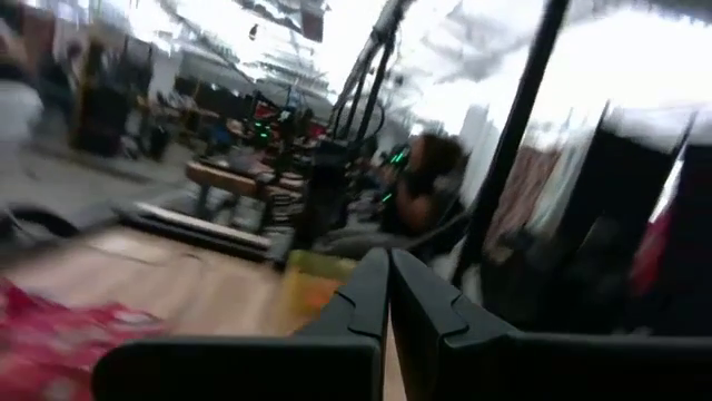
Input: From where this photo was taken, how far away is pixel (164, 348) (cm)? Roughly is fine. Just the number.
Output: 3
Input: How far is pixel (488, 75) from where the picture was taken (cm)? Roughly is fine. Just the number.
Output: 410
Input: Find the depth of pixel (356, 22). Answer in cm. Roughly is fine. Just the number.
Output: 466
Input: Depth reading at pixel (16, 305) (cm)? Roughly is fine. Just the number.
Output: 34
